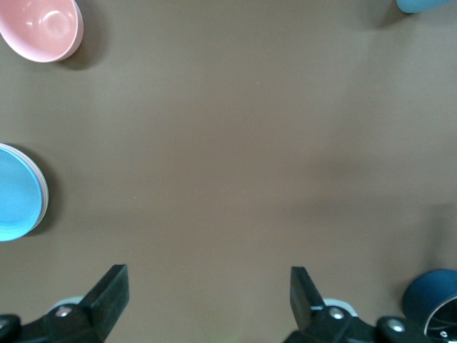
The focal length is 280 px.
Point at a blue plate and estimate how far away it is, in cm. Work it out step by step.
Location: (23, 184)
Opposite edges: (23, 154), (23, 234)
Span in the image = 234 - 154 = 80 px
True span ≈ 16.2 cm
Distance = focal length × true span / span in the image = 280 × 16.2 / 80 = 56.7 cm
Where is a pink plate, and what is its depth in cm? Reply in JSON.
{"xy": [43, 30], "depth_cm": 49.6}
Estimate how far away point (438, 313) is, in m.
0.524
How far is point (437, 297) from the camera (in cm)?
52.8
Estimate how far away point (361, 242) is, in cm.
58.0
